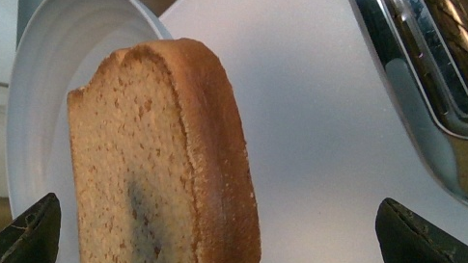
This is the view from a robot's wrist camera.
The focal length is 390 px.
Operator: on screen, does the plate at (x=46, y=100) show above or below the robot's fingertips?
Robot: Above
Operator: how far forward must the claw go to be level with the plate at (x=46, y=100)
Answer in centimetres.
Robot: About 16.6 cm
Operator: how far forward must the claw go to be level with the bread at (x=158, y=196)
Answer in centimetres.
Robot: About 1.3 cm
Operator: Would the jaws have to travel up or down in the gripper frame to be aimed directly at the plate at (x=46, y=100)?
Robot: Down
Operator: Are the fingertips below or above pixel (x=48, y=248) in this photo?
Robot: Above
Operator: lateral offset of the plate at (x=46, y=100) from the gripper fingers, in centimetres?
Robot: 10.7 cm to the left
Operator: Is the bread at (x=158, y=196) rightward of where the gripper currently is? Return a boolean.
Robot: False
